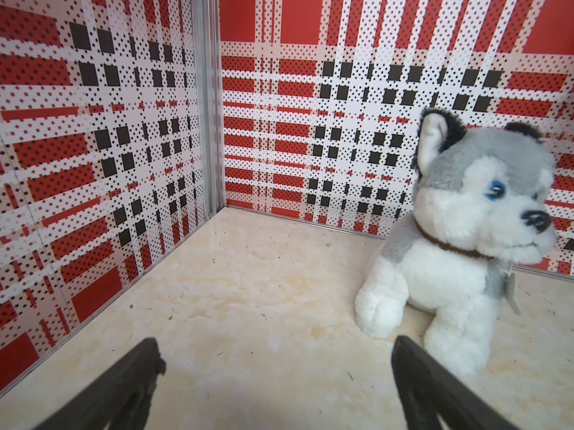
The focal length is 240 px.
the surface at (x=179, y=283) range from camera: 33.0 cm
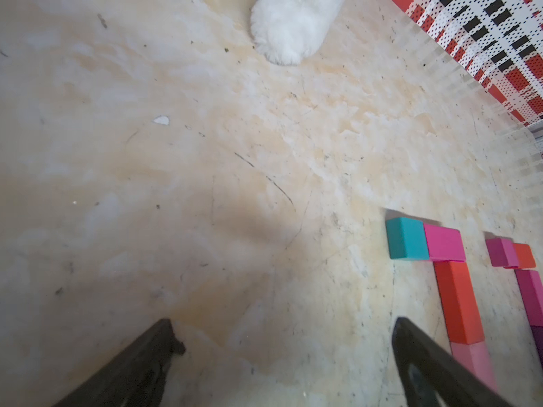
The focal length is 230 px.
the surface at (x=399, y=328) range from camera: 8.9 cm
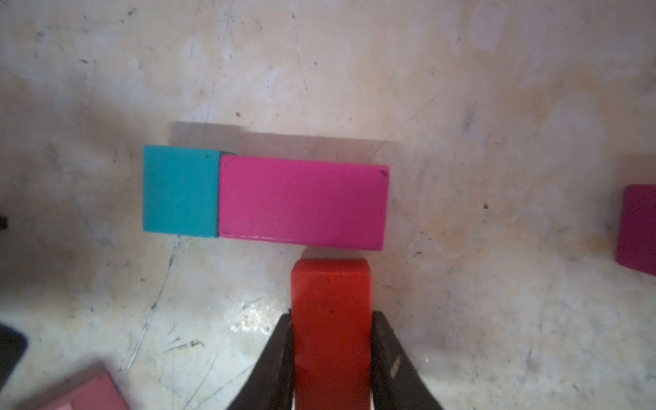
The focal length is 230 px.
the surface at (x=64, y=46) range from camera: 9.7 cm
